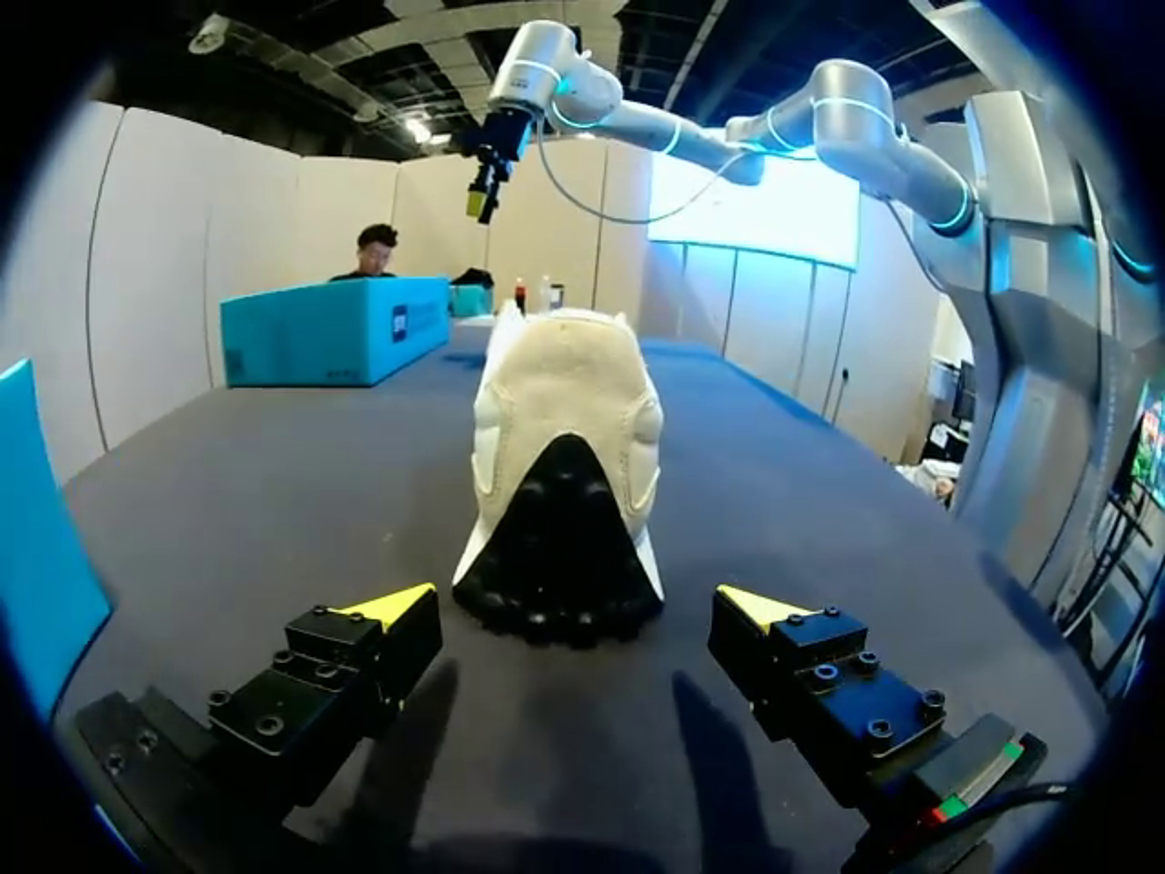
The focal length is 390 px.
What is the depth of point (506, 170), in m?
0.479
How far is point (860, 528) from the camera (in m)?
0.228
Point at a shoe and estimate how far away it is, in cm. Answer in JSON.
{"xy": [556, 565], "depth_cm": 12.9}
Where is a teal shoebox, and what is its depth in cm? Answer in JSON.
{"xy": [350, 332], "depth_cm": 41.0}
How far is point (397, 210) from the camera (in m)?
2.259
